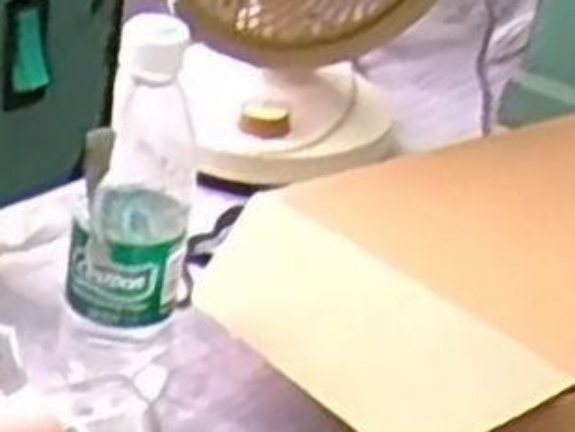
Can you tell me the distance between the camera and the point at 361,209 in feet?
3.572

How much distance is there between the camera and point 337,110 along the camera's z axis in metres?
1.105

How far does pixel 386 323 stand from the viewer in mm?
775

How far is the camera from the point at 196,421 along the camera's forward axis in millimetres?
816

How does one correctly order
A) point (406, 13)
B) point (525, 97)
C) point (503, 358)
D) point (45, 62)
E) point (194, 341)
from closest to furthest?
point (45, 62), point (503, 358), point (194, 341), point (406, 13), point (525, 97)

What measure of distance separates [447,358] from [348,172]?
1.099ft

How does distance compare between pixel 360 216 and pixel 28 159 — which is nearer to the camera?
pixel 28 159

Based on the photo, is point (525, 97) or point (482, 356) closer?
point (482, 356)

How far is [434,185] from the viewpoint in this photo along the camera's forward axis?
1.061 metres

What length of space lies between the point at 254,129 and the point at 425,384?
1.176ft

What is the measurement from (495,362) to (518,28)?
62.4cm

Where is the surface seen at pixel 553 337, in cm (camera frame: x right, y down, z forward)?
(19.9, 9.4, 110.3)

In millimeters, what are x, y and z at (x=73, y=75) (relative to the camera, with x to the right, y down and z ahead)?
(-56, -37, 364)

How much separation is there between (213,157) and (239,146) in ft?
0.082

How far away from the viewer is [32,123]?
1.177 feet

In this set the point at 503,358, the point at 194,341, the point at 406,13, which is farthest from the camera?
the point at 406,13

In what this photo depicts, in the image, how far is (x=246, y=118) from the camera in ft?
3.501

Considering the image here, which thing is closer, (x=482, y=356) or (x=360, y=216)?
(x=482, y=356)

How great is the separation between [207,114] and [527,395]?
1.368 feet

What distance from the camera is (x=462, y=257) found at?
1096mm

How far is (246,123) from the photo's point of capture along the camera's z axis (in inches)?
41.98

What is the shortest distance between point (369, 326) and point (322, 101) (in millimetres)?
364

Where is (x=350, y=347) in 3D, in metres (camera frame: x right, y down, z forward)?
(0.034, 0.072, 0.778)
